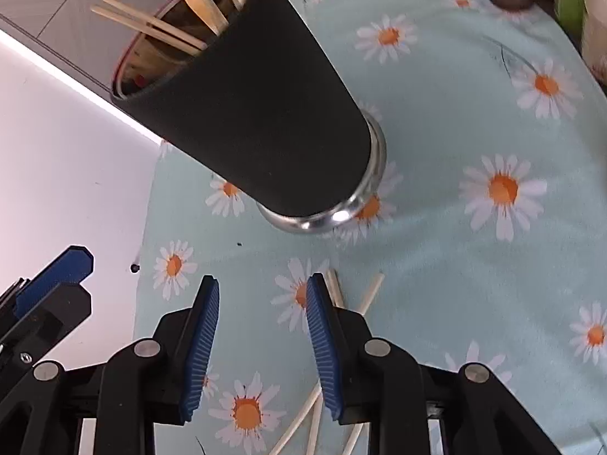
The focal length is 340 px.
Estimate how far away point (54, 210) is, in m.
1.275
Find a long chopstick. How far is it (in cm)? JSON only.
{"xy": [142, 16], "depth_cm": 18.3}
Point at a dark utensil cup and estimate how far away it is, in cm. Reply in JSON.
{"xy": [262, 108], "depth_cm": 15.5}
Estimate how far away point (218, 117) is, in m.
0.153
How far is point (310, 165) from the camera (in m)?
0.198
